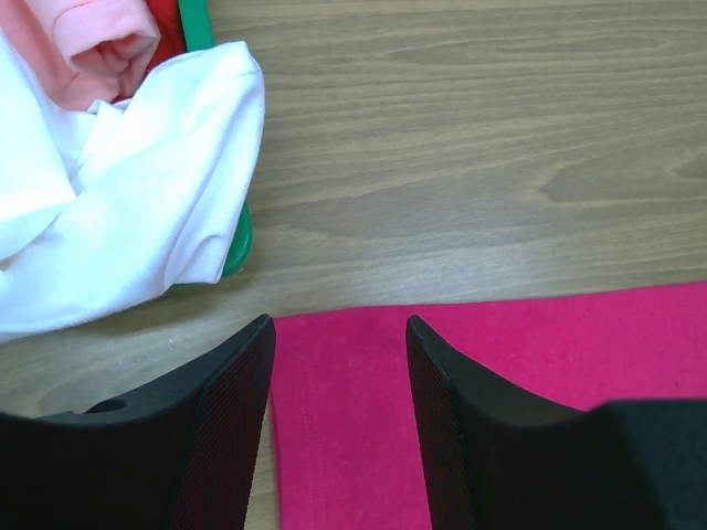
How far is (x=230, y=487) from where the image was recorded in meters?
0.096

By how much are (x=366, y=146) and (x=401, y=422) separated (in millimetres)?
158

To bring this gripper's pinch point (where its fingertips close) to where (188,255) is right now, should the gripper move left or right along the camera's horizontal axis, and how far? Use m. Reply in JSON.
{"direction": "left", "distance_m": 0.050}

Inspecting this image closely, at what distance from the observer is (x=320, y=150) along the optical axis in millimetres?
249

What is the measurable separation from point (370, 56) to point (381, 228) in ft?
0.349

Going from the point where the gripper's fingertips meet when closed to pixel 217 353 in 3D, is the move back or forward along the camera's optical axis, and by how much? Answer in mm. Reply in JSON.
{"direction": "back", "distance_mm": 43}

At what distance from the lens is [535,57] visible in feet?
0.935

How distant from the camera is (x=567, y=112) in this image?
0.935 ft

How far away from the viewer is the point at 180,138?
5.60 inches

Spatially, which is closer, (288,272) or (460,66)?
(288,272)

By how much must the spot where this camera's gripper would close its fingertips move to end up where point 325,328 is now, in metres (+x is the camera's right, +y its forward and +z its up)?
(-0.010, 0.086, -0.013)

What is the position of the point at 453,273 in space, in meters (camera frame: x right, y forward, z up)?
(0.057, 0.255, -0.002)

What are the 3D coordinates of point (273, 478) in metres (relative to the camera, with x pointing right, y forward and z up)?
(-0.043, 0.221, -0.107)

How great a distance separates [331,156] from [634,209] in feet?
0.672

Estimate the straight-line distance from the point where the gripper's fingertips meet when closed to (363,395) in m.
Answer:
0.098

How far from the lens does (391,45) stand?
26.5cm

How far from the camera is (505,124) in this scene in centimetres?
27.4

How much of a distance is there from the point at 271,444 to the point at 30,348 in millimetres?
127

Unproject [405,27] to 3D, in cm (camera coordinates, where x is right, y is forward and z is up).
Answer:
(3.1, 26.9, 15.2)

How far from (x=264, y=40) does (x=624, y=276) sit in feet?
0.878

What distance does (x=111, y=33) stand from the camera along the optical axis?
16.4cm

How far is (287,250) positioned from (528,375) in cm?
15.8

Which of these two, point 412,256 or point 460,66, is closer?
point 412,256

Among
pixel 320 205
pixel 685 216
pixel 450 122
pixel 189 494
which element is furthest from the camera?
pixel 685 216

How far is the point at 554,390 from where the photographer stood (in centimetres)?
25.6

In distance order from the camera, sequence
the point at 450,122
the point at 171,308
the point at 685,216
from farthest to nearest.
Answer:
the point at 685,216
the point at 450,122
the point at 171,308
